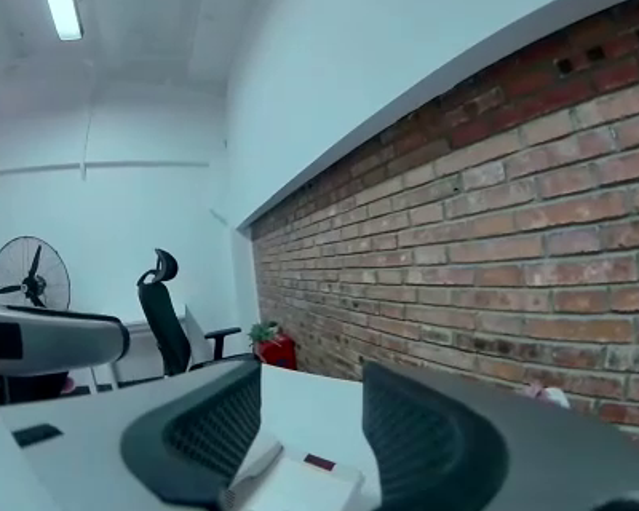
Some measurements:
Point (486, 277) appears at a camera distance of 0.507 m.
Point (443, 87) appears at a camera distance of 0.461 m.
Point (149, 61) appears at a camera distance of 1.629 m.
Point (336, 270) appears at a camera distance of 1.042 m.
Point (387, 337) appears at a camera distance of 0.805 m.
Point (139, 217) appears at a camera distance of 1.811 m.
